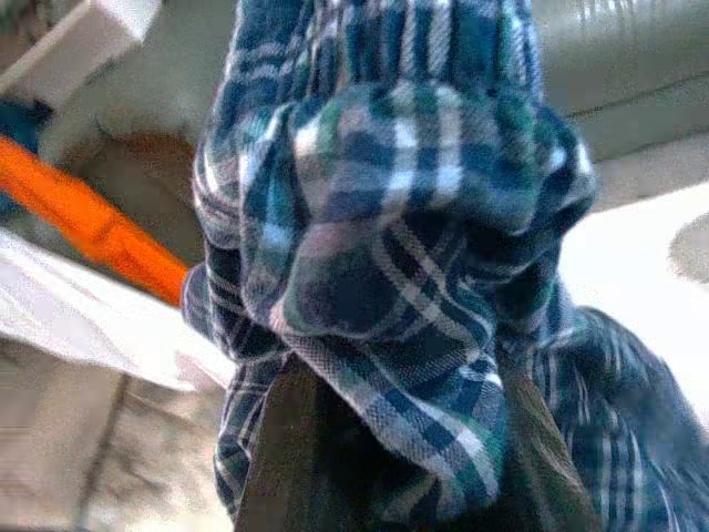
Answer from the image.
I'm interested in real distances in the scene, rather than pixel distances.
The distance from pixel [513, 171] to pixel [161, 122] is 928 mm.
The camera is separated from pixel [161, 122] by 856 mm.
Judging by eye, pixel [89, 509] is 1056 mm from the camera.
